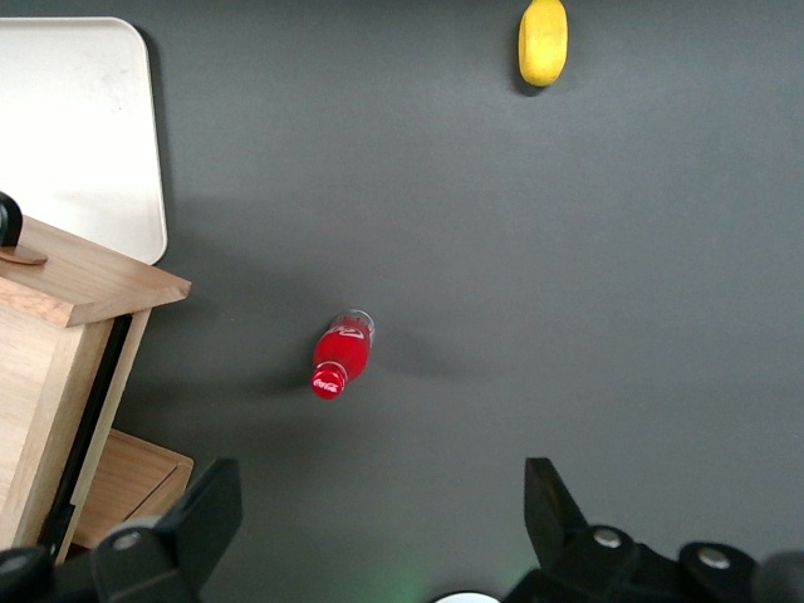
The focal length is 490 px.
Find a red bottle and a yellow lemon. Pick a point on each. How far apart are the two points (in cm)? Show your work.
Red bottle: at (342, 352), depth: about 46.7 cm
Yellow lemon: at (543, 28), depth: about 46.1 cm
Offset across the image: about 36.6 cm
Depth offset = 46.7 - 46.1 = 0.6 cm
Distance = sqrt(offset across the image^2 + depth offset^2) = sqrt(36.6^2 + 0.6^2) = 36.6 cm
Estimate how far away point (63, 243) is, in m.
0.358
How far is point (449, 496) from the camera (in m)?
0.632
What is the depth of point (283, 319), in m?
0.584
